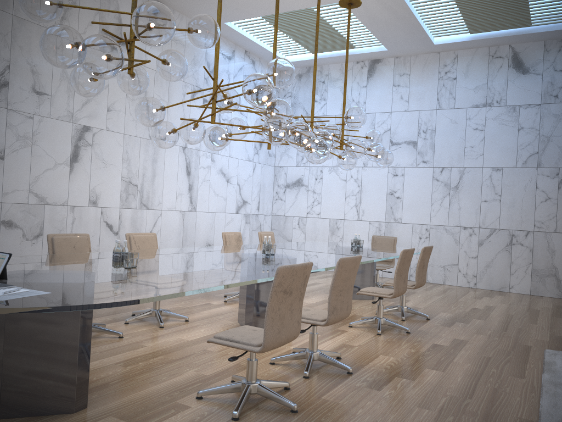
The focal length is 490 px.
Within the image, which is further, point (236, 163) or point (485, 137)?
point (236, 163)

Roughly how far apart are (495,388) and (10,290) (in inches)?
143

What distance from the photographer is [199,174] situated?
32.7 ft

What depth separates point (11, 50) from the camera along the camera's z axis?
21.3 feet

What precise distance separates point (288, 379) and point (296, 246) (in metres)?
3.56

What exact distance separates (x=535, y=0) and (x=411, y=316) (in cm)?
569

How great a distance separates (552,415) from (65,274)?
3.52m

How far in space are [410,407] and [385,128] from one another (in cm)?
845

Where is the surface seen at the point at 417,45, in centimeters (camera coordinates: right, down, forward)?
(287, -347, 1021)

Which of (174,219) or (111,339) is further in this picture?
(174,219)

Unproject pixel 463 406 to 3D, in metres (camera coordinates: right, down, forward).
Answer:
(1.33, 1.42, 3.54)

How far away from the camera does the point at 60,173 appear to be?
720cm

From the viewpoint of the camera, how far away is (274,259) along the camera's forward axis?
5.19 m

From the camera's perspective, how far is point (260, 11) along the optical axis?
8.96m

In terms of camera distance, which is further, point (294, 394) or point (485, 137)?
point (485, 137)

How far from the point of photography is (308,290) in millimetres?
8530

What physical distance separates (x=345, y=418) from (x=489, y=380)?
65.6 inches

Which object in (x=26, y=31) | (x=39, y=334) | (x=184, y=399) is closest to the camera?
(x=39, y=334)

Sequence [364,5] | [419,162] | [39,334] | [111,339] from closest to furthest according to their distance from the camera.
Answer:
[39,334] < [111,339] < [364,5] < [419,162]

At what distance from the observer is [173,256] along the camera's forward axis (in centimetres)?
487

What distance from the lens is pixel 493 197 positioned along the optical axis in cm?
994

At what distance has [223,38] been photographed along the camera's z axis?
34.2 feet

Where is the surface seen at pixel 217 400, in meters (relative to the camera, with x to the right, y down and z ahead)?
(-0.45, 1.32, 3.40)
